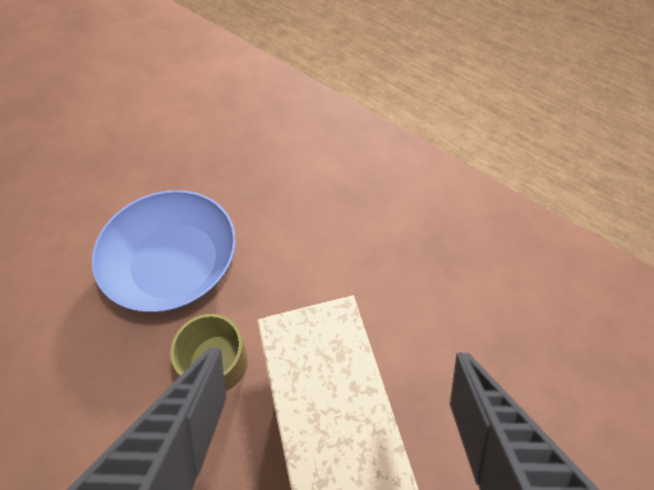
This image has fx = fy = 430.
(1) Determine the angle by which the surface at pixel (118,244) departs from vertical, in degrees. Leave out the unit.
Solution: 44
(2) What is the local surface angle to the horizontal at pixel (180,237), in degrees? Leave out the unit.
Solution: 0
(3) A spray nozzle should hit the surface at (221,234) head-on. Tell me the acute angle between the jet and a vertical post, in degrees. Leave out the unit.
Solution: 45
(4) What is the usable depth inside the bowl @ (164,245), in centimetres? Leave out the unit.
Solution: 2.2
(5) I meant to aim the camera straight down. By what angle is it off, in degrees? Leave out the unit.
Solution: 31
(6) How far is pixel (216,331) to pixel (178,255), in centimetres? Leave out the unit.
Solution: 7.7
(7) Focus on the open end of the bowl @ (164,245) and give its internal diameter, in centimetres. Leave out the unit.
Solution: 10.4
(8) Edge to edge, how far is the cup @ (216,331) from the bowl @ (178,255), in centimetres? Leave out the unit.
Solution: 1.7
